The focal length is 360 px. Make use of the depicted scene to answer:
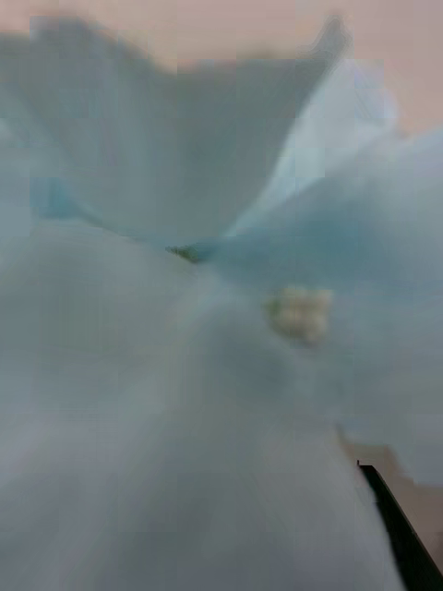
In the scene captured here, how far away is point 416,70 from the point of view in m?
0.15

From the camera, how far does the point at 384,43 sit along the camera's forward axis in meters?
0.15

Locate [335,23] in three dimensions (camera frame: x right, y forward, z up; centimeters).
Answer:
(4.9, 15.0, 11.4)

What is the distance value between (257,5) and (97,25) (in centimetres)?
6.8

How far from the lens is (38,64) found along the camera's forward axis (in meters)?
0.15

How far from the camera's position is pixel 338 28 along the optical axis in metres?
0.15

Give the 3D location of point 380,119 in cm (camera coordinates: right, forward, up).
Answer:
(6.6, 14.7, 7.2)

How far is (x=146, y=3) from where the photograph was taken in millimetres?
151

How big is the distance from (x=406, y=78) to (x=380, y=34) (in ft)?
0.07

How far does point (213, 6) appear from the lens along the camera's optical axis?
151 mm

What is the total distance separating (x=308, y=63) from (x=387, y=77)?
0.107 feet

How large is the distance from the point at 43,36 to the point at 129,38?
0.118 ft

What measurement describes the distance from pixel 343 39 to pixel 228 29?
48 millimetres

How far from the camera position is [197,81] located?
0.490ft

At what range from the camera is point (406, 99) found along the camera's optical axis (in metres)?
0.15

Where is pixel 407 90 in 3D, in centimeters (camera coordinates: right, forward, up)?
(7.7, 14.7, 8.4)

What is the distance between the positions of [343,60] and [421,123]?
0.135 ft

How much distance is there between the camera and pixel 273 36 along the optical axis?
0.15m
